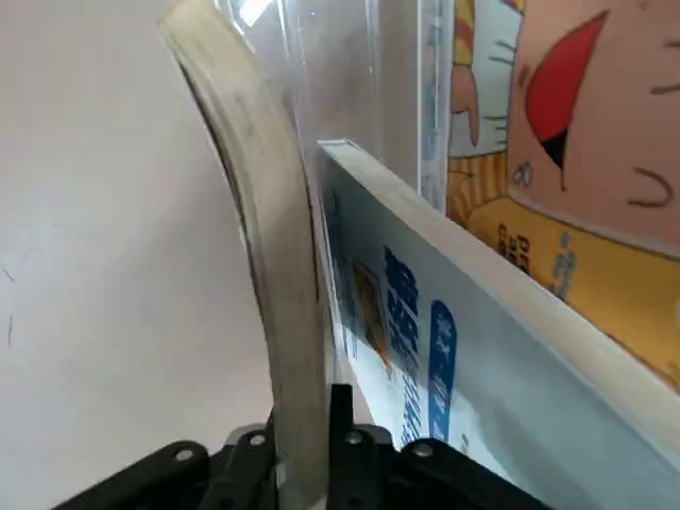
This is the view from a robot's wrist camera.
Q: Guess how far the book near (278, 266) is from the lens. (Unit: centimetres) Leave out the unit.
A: 9.6
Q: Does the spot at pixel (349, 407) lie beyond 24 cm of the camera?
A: no
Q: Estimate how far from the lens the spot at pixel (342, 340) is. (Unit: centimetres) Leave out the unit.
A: 30.2
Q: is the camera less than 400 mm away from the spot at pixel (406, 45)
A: yes
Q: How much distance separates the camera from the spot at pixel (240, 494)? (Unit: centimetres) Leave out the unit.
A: 8.1
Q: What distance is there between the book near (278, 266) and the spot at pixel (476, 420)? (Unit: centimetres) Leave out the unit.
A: 8.7
